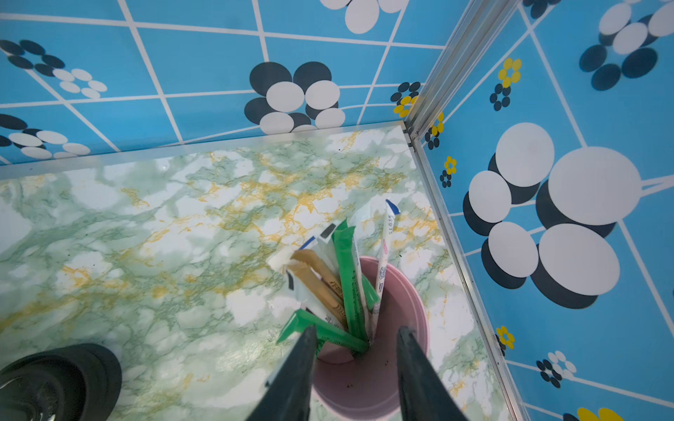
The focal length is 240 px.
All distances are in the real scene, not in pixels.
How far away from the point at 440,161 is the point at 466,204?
0.312 ft

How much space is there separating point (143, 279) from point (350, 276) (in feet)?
0.953

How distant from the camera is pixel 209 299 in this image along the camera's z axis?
0.965 ft

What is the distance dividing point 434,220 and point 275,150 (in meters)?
0.285

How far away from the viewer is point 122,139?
0.334 m

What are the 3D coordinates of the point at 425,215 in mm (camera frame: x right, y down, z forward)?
(118, 18, 398)

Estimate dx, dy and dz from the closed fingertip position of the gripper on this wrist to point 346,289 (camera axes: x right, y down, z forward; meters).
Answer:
(-0.005, 0.006, 0.069)

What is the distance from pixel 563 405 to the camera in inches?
12.39

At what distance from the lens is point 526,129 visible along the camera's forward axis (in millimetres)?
302

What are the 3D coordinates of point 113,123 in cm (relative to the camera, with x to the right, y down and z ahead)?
(-32.0, -10.0, 31.0)

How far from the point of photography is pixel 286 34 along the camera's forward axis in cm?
27.4

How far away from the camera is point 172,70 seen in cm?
27.3

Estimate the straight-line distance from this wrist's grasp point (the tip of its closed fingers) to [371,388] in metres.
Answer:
0.138

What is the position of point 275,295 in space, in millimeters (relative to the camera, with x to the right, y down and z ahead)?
(-106, 115, 311)

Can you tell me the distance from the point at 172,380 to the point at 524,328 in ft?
1.520

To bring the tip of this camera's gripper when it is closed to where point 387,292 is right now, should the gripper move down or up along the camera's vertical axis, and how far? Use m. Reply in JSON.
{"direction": "down", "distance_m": 0.034}

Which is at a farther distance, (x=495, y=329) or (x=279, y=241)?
(x=495, y=329)

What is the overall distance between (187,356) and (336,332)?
21.8cm

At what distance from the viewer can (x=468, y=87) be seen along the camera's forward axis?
37.1cm

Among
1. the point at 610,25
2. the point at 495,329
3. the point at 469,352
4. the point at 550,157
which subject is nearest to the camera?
the point at 610,25

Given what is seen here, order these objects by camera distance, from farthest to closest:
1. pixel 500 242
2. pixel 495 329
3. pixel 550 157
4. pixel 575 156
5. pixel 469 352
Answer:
pixel 495 329, pixel 500 242, pixel 469 352, pixel 550 157, pixel 575 156

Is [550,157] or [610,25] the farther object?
[550,157]

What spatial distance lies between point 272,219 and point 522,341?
1.350ft

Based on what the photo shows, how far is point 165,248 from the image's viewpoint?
0.302 meters

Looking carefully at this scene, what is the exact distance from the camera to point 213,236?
31.9 cm

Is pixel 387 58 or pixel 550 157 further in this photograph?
pixel 387 58

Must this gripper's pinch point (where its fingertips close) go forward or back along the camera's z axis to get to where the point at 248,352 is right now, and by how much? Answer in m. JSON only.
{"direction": "forward", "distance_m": 0.191}
